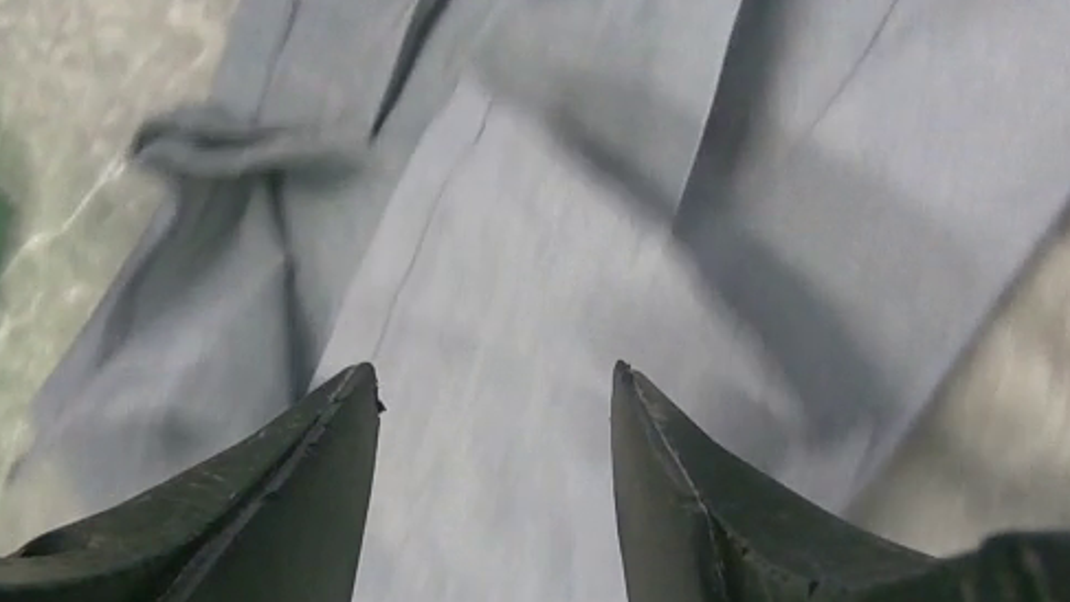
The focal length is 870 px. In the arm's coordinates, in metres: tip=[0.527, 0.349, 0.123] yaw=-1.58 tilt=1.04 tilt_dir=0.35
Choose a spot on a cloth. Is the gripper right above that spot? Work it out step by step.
Cloth: at (706, 71)
Where the gripper would land: (689, 369)
Error right in the image ≈ 0.011 m
Error up in the image ≈ 0.075 m
Image right, in the arm's axes = (cos(yaw), sin(yaw)) = (cos(-1.58), sin(-1.58)) = (-0.009, -1.000)
Image up, in the arm's axes = (-sin(yaw), cos(yaw)) = (1.000, -0.009)
Move = error right * image right + error up * image up = 0.011 * (-0.009, -1.000) + 0.075 * (1.000, -0.009) = (0.075, -0.012) m
New position = tip + move = (0.527, 0.349) + (0.075, -0.012) = (0.602, 0.337) m
Distance to move = sqrt(0.075^2 + (-0.012)^2) = 0.076 m
Lined up (within 0.02 m)? 0.076 >= 0.02, so no
